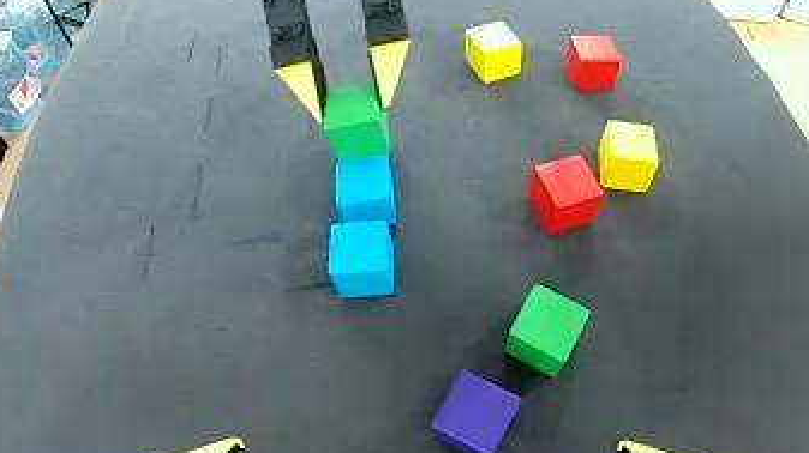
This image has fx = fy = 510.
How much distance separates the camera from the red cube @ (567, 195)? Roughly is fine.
26 centimeters.
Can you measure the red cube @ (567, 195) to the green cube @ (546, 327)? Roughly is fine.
Just about 8 centimeters.
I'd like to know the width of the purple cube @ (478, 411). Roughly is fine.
It measures about 3 centimeters.
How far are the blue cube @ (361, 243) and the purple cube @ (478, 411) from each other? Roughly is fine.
About 10 centimeters, straight-line.
